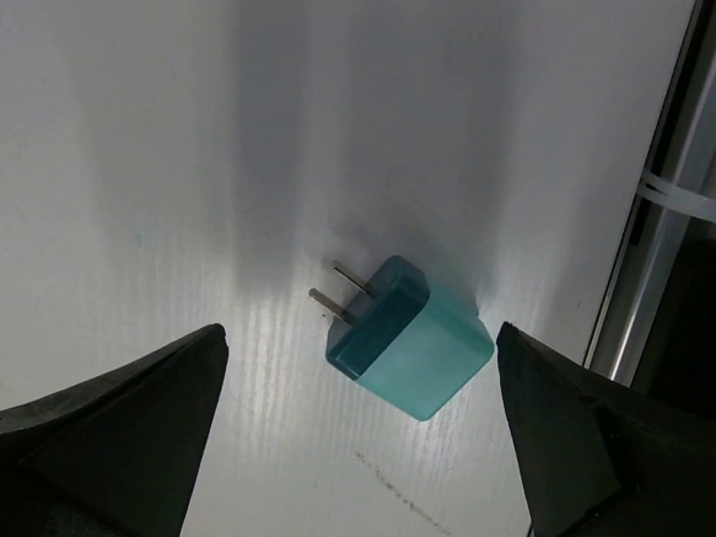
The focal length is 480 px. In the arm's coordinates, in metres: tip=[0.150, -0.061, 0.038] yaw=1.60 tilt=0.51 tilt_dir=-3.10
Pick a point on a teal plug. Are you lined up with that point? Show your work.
Teal plug: at (407, 338)
Spot straight below the gripper: (360, 331)
Error right in the image ≈ 0.015 m
Error up in the image ≈ -0.002 m
Image right, in the arm's axes = (cos(yaw), sin(yaw)) = (cos(1.60), sin(1.60)) = (-0.029, 1.000)
Image up, in the arm's axes = (-sin(yaw), cos(yaw)) = (-1.000, -0.029)
Move = error right * image right + error up * image up = 0.015 * (-0.029, 1.000) + (-0.002) * (-1.000, -0.029) = (0.002, 0.015) m
Goal = tip + move = (0.150, -0.061) + (0.002, 0.015) = (0.152, -0.046) m
Length of the move = sqrt(0.002^2 + 0.015^2) = 0.015 m
Lined up (within 0.02 m)? 0.015 < 0.02, so yes
